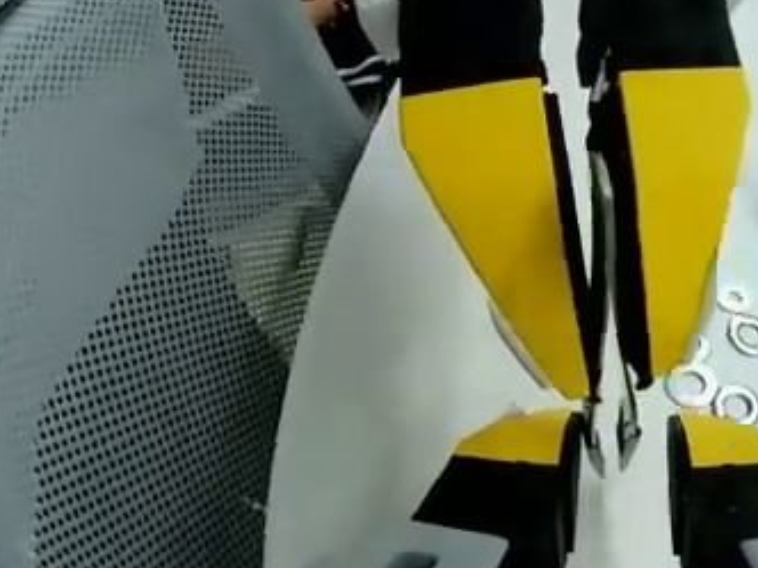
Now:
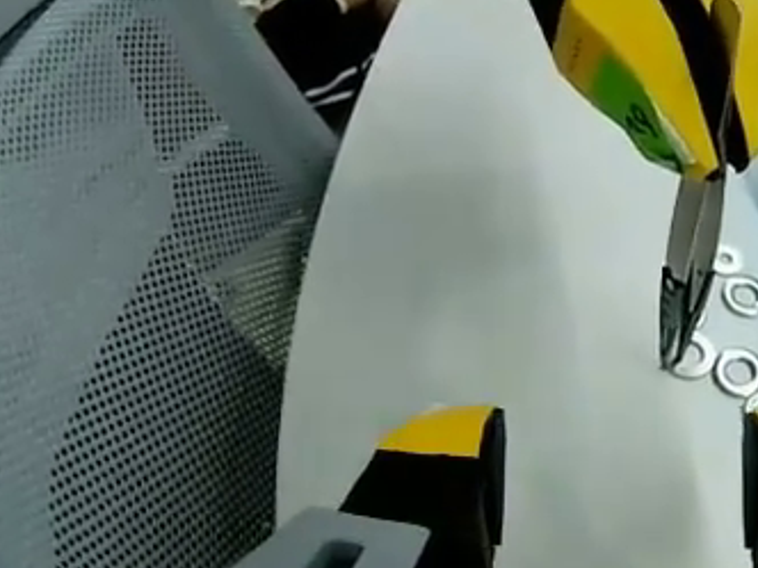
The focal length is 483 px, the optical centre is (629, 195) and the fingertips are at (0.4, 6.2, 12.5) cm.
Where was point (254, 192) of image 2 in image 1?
[275, 160]
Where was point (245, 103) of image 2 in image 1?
[280, 74]
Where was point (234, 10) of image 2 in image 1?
out of view
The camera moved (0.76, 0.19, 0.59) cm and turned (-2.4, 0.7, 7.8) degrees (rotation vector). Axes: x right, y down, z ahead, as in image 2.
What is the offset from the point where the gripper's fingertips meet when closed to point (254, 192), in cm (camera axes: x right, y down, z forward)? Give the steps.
Same point in image 1: (275, 160)
Lens distortion: too large to triangulate
Depth by eye ≈ 18.8 cm
Right of the camera ≈ -18.7 cm
Down from the camera ≈ -0.1 cm
Offset = (right, down, depth) − fingertips = (-18.7, -0.1, 18.8) − (0.4, 6.2, 12.5) = (-19.1, -6.3, 6.3) cm
Would closing now pinch that exact spot? no
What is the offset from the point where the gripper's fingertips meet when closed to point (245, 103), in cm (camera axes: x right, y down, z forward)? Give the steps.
Same point in image 1: (280, 74)
Lens distortion: too large to triangulate
Depth by eye ≈ 18.1 cm
Right of the camera ≈ -19.1 cm
Down from the camera ≈ -4.6 cm
Offset = (right, down, depth) − fingertips = (-19.1, -4.6, 18.1) − (0.4, 6.2, 12.5) = (-19.5, -10.8, 5.6) cm
Would closing now pinch that exact spot? no
